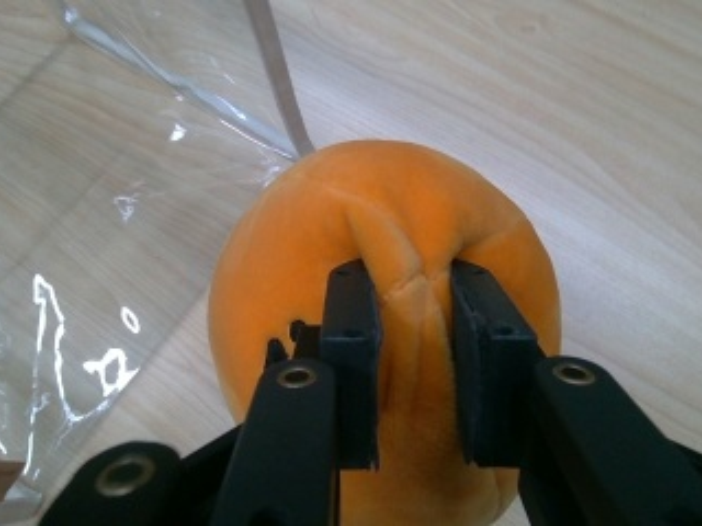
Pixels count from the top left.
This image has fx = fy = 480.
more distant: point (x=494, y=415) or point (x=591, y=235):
point (x=591, y=235)
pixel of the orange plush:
(x=417, y=296)
